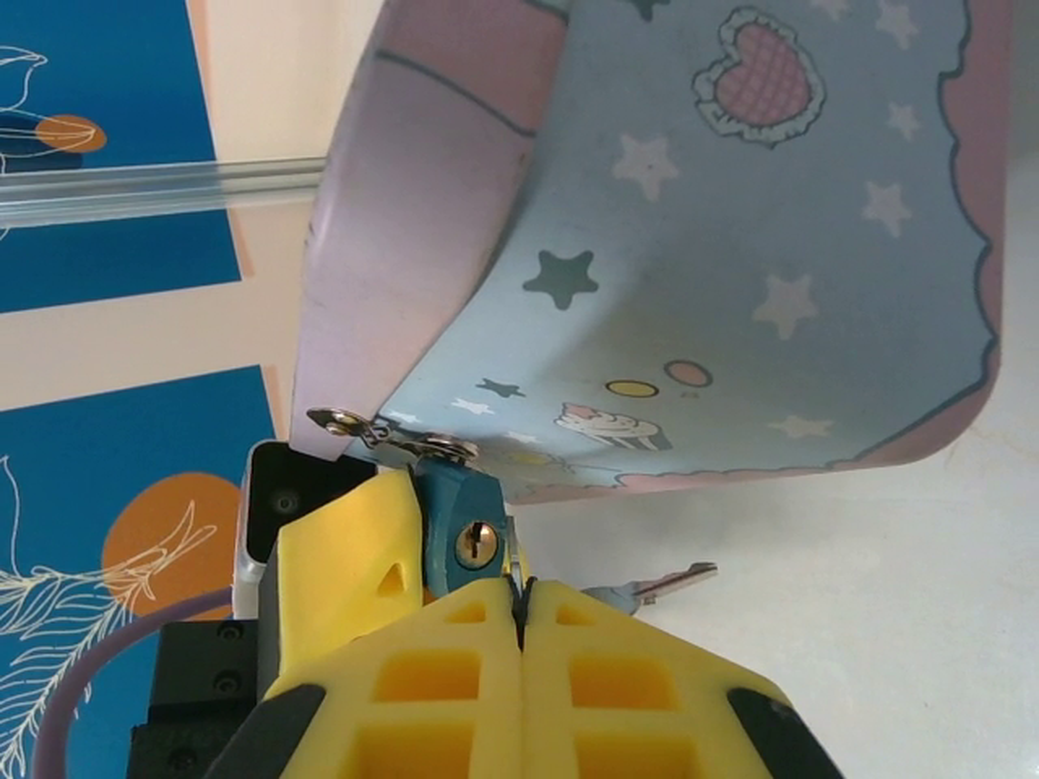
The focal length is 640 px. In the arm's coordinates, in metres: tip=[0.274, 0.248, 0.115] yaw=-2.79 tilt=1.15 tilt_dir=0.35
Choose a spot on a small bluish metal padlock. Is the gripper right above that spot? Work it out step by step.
Small bluish metal padlock: at (466, 526)
Where the gripper would land: (978, 462)
Gap right in the picture: about -0.022 m
Gap up in the picture: about 0.001 m
Picture right, in the arm's axes = (cos(yaw), sin(yaw)) = (cos(-2.79), sin(-2.79)) = (-0.939, -0.344)
Picture up, in the arm's axes = (-sin(yaw), cos(yaw)) = (0.344, -0.939)
Move = gap right * picture right + gap up * picture up = -0.022 * (-0.939, -0.344) + 0.001 * (0.344, -0.939) = (0.021, 0.007) m
New position = tip + move = (0.274, 0.248) + (0.021, 0.007) = (0.295, 0.255) m
Distance to move = sqrt(0.021^2 + 0.007^2) = 0.022 m
Lined up (within 0.02 m)? 0.022 >= 0.02, so no
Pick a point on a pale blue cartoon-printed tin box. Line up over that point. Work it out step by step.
Pale blue cartoon-printed tin box: at (731, 244)
Where the gripper would land: (978, 462)
Gap right in the picture: about 0.007 m, ignoring height (the point only appears left of the landing spot because of the viewpoint)
Gap up in the picture: about 0.054 m
Picture right, in the arm's axes = (cos(yaw), sin(yaw)) = (cos(-2.79), sin(-2.79)) = (-0.939, -0.344)
Picture up, in the arm's axes = (-sin(yaw), cos(yaw)) = (0.344, -0.939)
Move = gap right * picture right + gap up * picture up = 0.007 * (-0.939, -0.344) + 0.054 * (0.344, -0.939) = (0.012, -0.053) m
New position = tip + move = (0.274, 0.248) + (0.012, -0.053) = (0.286, 0.195) m
Distance to move = sqrt(0.012^2 + (-0.053)^2) = 0.054 m
Already lined up (within 0.02 m)? 0.054 >= 0.02, so no
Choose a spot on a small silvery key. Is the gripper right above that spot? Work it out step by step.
Small silvery key: at (658, 586)
Where the gripper would land: (978, 462)
Gap right in the picture: about -0.092 m
Gap up in the picture: about -0.113 m
Picture right, in the arm's axes = (cos(yaw), sin(yaw)) = (cos(-2.79), sin(-2.79)) = (-0.939, -0.344)
Picture up, in the arm's axes = (-sin(yaw), cos(yaw)) = (0.344, -0.939)
Move = gap right * picture right + gap up * picture up = -0.092 * (-0.939, -0.344) + (-0.113) * (0.344, -0.939) = (0.048, 0.138) m
New position = tip + move = (0.274, 0.248) + (0.048, 0.138) = (0.322, 0.386) m
Distance to move = sqrt(0.048^2 + 0.138^2) = 0.146 m
Lined up (within 0.02 m)? 0.146 >= 0.02, so no
